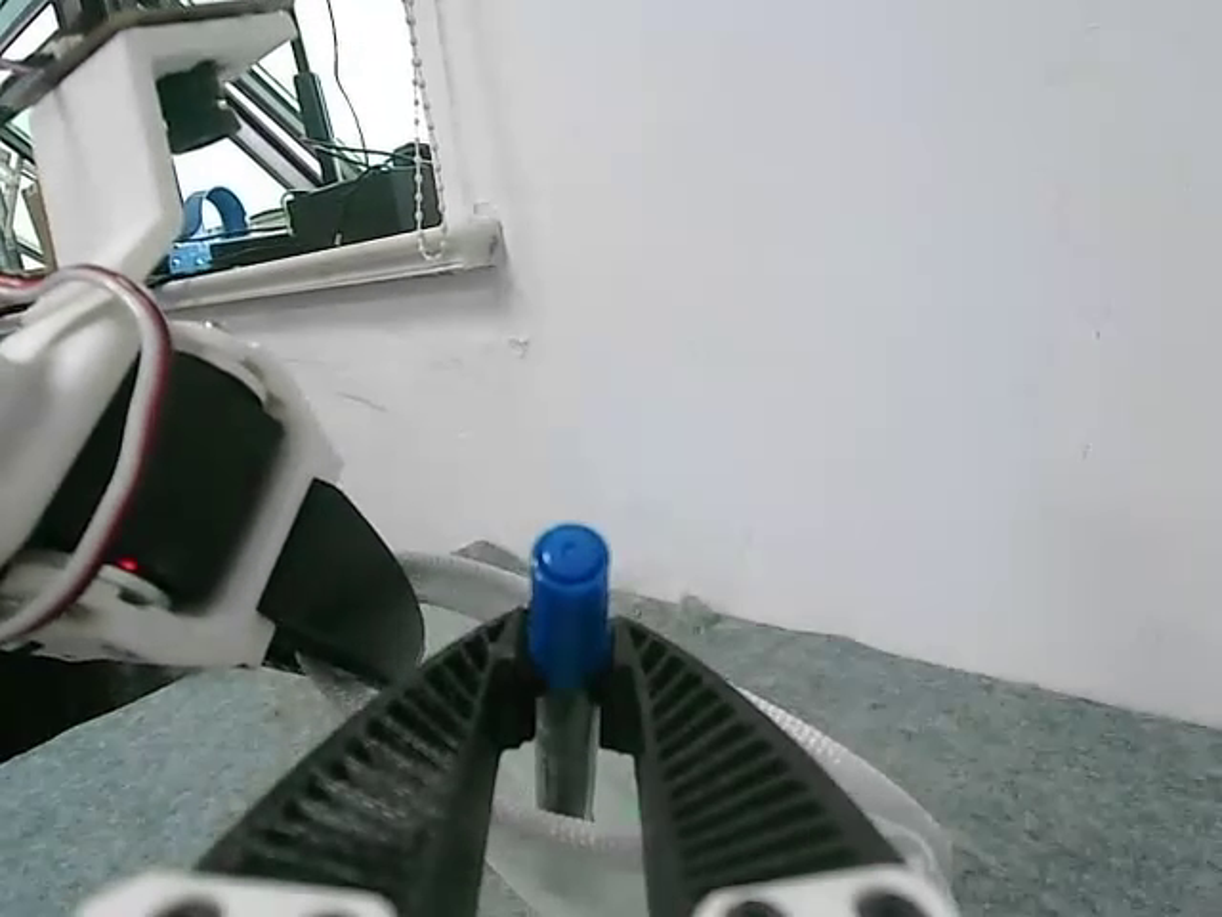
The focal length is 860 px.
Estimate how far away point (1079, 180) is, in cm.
36.4
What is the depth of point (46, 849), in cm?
43.0
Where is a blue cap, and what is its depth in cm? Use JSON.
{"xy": [569, 558], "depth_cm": 11.6}
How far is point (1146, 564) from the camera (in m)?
0.39
